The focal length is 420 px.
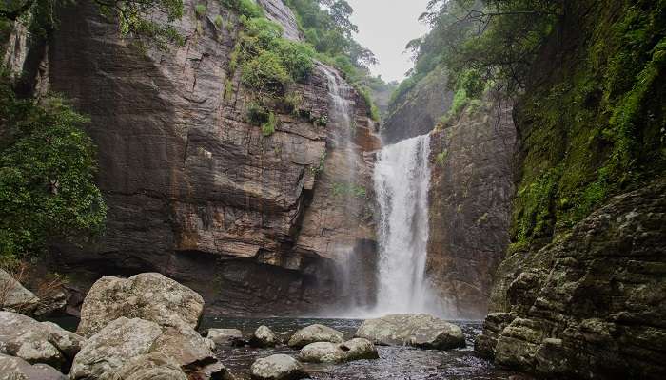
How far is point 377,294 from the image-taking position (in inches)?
906

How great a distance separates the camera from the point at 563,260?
5840 mm

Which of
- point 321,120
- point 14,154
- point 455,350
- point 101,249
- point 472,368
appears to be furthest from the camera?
point 321,120

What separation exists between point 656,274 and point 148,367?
18.8 feet

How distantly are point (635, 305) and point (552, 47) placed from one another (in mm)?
9327

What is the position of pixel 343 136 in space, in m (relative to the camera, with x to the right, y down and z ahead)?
(0.68, -3.35, 26.02)

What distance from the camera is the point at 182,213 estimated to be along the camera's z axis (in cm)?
2041

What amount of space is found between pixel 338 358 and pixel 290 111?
17522 mm

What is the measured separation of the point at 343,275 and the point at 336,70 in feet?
48.9

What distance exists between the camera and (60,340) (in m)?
6.92

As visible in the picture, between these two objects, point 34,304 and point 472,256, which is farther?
point 472,256

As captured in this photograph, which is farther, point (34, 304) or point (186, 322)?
point (34, 304)

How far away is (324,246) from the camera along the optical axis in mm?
22094

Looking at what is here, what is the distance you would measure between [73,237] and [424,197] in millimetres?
17690

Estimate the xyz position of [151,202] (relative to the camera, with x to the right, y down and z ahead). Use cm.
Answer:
(-882, 63, 2034)

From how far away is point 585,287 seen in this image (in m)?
5.24

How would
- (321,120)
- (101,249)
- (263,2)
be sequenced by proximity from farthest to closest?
1. (263,2)
2. (321,120)
3. (101,249)

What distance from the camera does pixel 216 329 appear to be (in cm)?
1209

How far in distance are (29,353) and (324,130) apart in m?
19.3

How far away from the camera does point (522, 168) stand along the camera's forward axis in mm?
11922

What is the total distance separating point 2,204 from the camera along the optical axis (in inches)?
541

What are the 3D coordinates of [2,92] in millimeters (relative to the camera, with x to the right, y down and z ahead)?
(-12578, -3710, 15898)

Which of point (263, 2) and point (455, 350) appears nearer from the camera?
point (455, 350)
